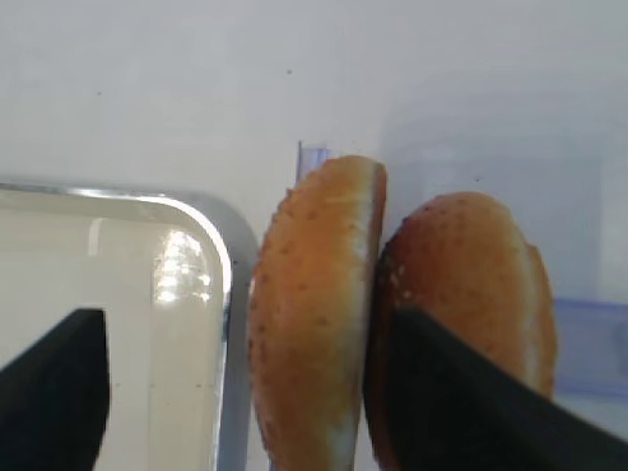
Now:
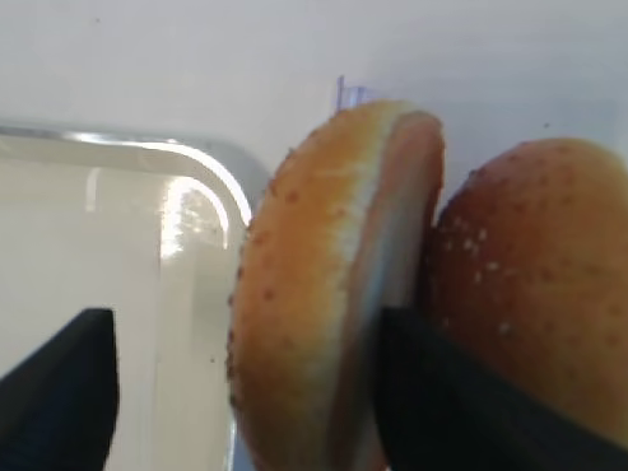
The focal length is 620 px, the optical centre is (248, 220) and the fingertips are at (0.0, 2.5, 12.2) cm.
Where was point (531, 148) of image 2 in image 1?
[442, 200]
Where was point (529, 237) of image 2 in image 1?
[431, 270]
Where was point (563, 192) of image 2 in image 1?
[456, 235]
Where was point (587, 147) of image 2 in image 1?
[481, 199]
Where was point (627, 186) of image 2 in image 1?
[505, 230]
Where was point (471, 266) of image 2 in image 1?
[394, 295]
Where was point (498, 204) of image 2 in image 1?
[412, 245]
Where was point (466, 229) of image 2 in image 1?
[392, 266]
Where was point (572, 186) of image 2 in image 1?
[463, 230]
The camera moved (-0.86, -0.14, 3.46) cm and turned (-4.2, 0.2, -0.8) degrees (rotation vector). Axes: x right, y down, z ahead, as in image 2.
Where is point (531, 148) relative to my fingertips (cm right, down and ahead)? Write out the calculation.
In image 1: (442, 200)
Lens distortion: small
Without the rotation = (442, 200) rotated by (4.2, -0.2, 0.8) degrees = (441, 157)
Parallax in x = 441 − 531 = -90 px
Pixels from centre = 441 − 248 = 193 px
Depth = (focal length × move right − pixels from centre × move ahead) / parallax = (620 × (-0.86) − 193 × 3.46) / (-90) = (-533.2 − 667.78) / (-90) = -1200.98 / (-90) = 13.3 cm
Right of the camera = (x − centre x) × depth / focal length = (531 − 248) × 13.3 / 620 = 6.1 cm
Down from the camera = (y − centre y) × depth / focal length = (148 − 220) × 13.3 / 620 = -1.5 cm
From the fingertips = (right, down, depth) − fingertips = (6.1, -1.5, 13.3) − (0.0, 2.5, 12.2) = (6.1, -4.0, 1.1) cm
Between the fingers? no
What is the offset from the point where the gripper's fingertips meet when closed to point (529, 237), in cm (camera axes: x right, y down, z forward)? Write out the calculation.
In image 1: (431, 270)
Lens distortion: small
Without the rotation = (431, 270) rotated by (4.2, -0.2, 0.8) degrees = (428, 227)
Parallax in x = 428 − 529 = -101 px
Pixels from centre = 428 − 248 = 180 px
Depth = (focal length × move right − pixels from centre × move ahead) / parallax = (620 × (-0.86) − 180 × 3.46) / (-101) = (-533.2 − 622.8) / (-101) = -1156 / (-101) = 11.4 cm
Right of the camera = (x − centre x) × depth / focal length = (529 − 248) × 11.4 / 620 = 5.2 cm
Down from the camera = (y − centre y) × depth / focal length = (237 − 220) × 11.4 / 620 = 0.3 cm
From the fingertips = (right, down, depth) − fingertips = (5.2, 0.3, 11.4) − (0.0, 2.5, 12.2) = (5.2, -2.2, -0.8) cm
Between the fingers? no
